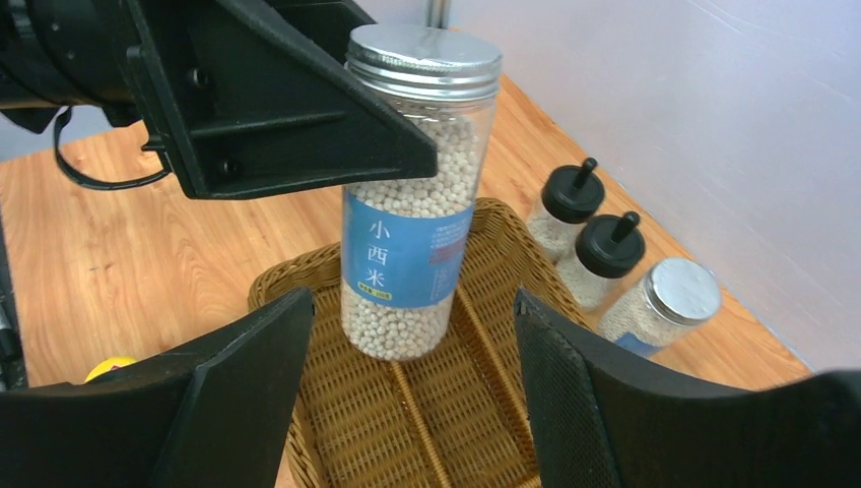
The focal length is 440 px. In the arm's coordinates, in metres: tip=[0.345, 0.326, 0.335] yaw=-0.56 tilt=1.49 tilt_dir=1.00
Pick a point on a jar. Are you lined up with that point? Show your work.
Jar: at (411, 203)
Where the gripper would land if it went straight down: (382, 455)
Offset right in the image ≈ 0.000 m
Offset up in the image ≈ 0.040 m
Image right, in the arm's axes = (cos(yaw), sin(yaw)) = (cos(-0.56), sin(-0.56)) = (0.847, -0.531)
Image up, in the arm's axes = (-sin(yaw), cos(yaw)) = (0.531, 0.847)
Move = offset right × image right + offset up × image up = 0.000 × (0.847, -0.531) + 0.040 × (0.531, 0.847) = (0.021, 0.034) m
Target = tip + move = (0.345, 0.326) + (0.021, 0.034) = (0.366, 0.360) m
Distance to move = √(0.021² + 0.034²) = 0.040 m
Lined up (within 0.02 m)? 0.040 ≥ 0.02, so no
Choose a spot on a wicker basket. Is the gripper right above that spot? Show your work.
Wicker basket: at (335, 427)
Where the gripper would land if it went straight down: (382, 455)
Offset right in the image ≈ -0.045 m
Offset up in the image ≈ 0.023 m
Image right, in the arm's axes = (cos(yaw), sin(yaw)) = (cos(-0.56), sin(-0.56)) = (0.847, -0.531)
Image up, in the arm's axes = (-sin(yaw), cos(yaw)) = (0.531, 0.847)
Move = offset right × image right + offset up × image up = -0.045 × (0.847, -0.531) + 0.023 × (0.531, 0.847) = (-0.026, 0.043) m
Target = tip + move = (0.345, 0.326) + (-0.026, 0.043) = (0.319, 0.369) m
Distance to move = √((-0.026)² + 0.043²) = 0.050 m
Lined up (within 0.02 m)? 0.050 ≥ 0.02, so no
